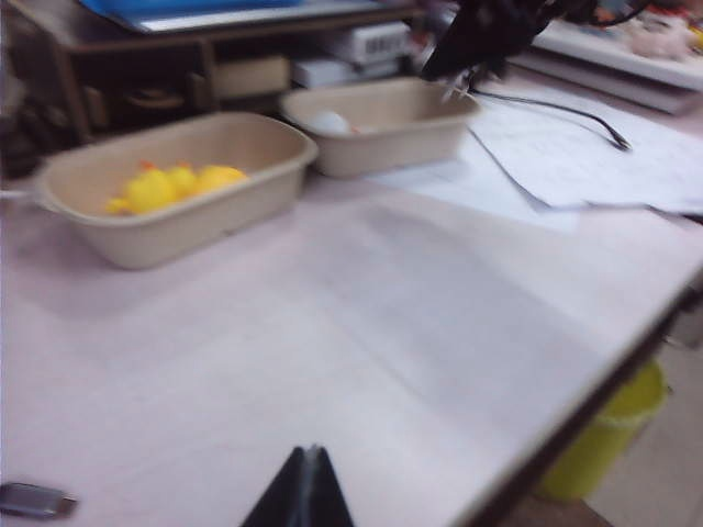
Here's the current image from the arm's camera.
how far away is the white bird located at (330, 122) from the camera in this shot ~44.9 cm
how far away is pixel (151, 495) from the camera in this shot ~21.0 cm
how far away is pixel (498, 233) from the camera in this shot ~38.6 cm
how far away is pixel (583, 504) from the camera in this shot ~95.7 cm
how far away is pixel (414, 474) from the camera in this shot ~22.5 cm
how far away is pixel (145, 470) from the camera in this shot ~21.9 cm
